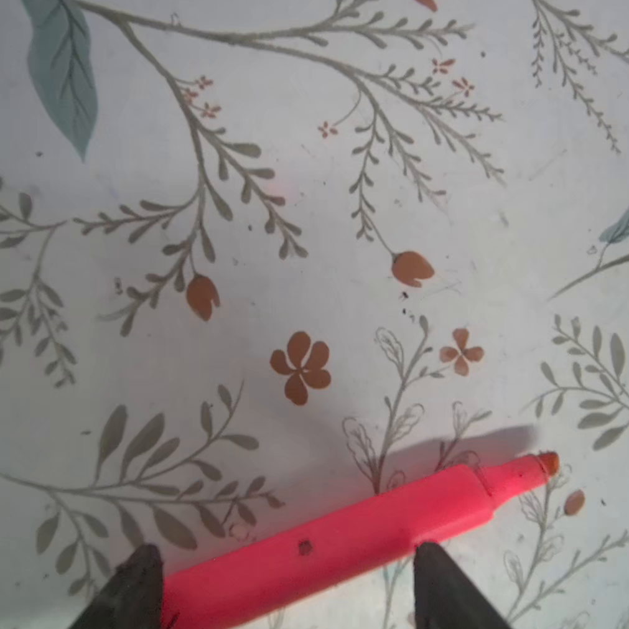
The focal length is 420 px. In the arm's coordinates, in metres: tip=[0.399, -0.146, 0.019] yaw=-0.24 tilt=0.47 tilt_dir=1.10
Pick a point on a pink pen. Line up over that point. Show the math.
Pink pen: pixel (332, 557)
Where the gripper would land: (286, 550)
Offset right in the picture ≈ 0.012 m
Offset up in the picture ≈ -0.001 m
Picture right, in the arm's axes = (cos(yaw), sin(yaw)) = (cos(-0.24), sin(-0.24)) = (0.971, -0.238)
Picture up, in the arm's axes = (-sin(yaw), cos(yaw)) = (0.238, 0.971)
Move = offset right × picture right + offset up × picture up = 0.012 × (0.971, -0.238) + (-0.001) × (0.238, 0.971) = (0.011, -0.004) m
New position = tip + move = (0.399, -0.146) + (0.011, -0.004) = (0.410, -0.150) m
Distance to move = √(0.011² + (-0.004)²) = 0.012 m
Lined up before the move (within 0.02 m)? 0.012 < 0.02, so yes
